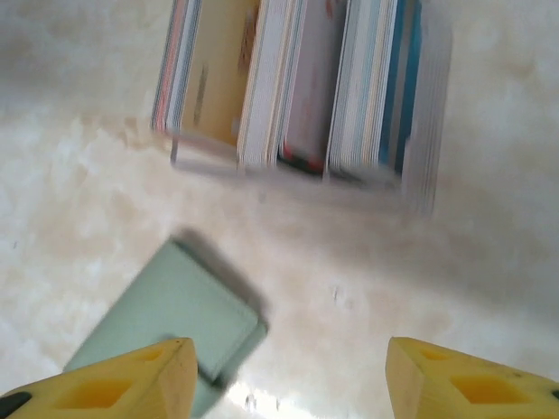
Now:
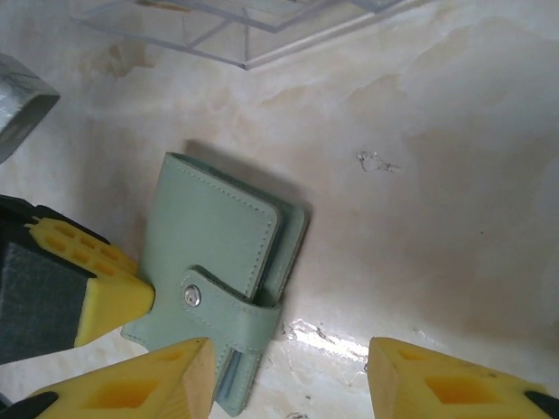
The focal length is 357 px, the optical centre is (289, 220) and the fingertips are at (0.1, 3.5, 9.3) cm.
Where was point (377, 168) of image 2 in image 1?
[343, 304]
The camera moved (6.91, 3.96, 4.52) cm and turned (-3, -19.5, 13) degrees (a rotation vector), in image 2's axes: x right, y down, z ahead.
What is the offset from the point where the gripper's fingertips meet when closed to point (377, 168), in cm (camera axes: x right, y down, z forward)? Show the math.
In image 1: (343, 304)
Lens distortion: small
Corrected for the turn = (343, 304) rotated by (3, 19.5, -13) degrees = (496, 263)
Parallax in x = 496 − 377 = 119 px
Pixels from centre = 496 − 289 = 207 px
Depth = (focal length × move right − pixels from centre × move ahead) ÷ parallax = (357 × 6.91 − 207 × 4.52) ÷ 119 = (2466.87 − 935.64) ÷ 119 = 1531.23 ÷ 119 = 12.9 cm
Right of the camera = (x − centre x) × depth ÷ focal length = (377 − 289) × 12.9 ÷ 357 = 3.2 cm
Down from the camera = (y − centre y) × depth ÷ focal length = (168 − 220) × 12.9 ÷ 357 = -1.9 cm
From the fingertips = (right, down, depth) − fingertips = (3.2, -1.9, 12.9) − (0.1, 3.5, 9.3) = (3.1, -5.4, 3.6) cm
If I closed now, would that point be between the fingertips? no
